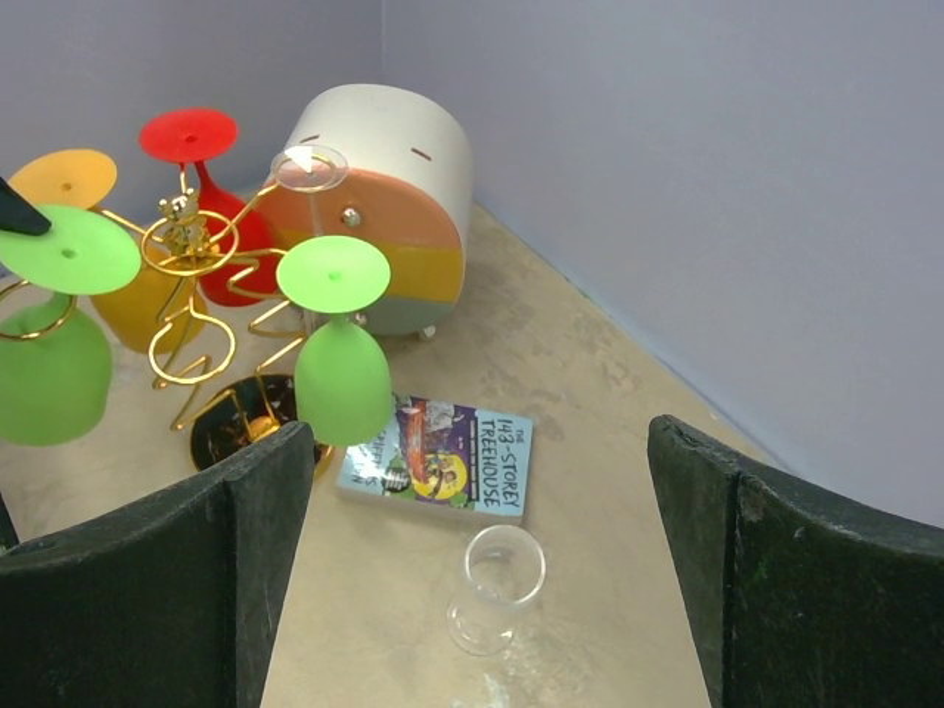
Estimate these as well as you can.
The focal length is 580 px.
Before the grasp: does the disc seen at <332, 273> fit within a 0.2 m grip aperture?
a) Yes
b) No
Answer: a
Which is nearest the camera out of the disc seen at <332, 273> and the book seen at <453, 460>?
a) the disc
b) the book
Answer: a
